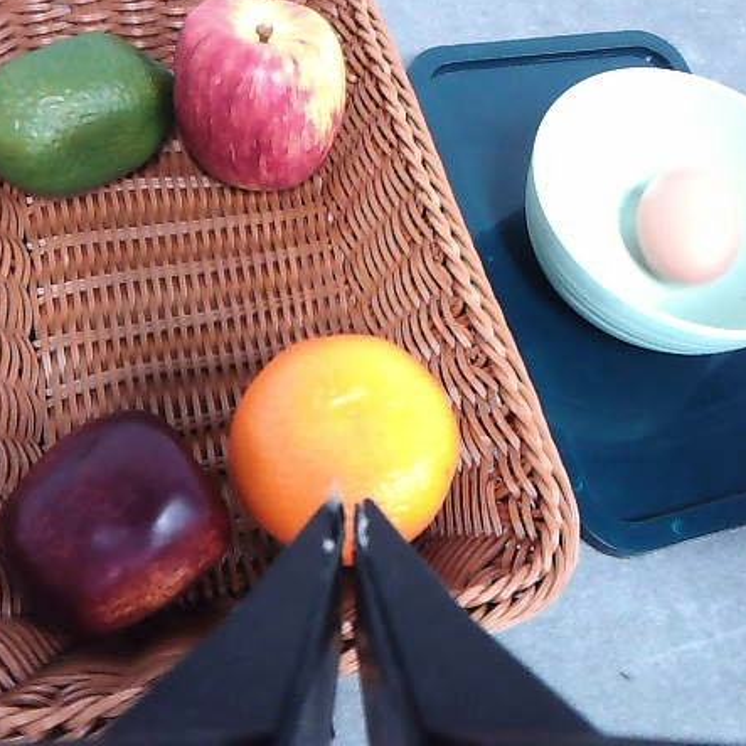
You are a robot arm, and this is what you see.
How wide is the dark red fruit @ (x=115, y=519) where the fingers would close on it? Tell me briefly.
My estimate is 0.061 meters.
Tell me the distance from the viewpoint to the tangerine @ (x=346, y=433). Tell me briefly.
0.238 meters or so.
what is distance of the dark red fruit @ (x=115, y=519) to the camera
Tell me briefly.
0.218 meters, roughly.
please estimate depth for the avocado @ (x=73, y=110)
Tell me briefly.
The avocado @ (x=73, y=110) sits about 0.290 meters away.
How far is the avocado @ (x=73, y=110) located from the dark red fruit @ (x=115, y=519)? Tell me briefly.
roughly 0.160 meters
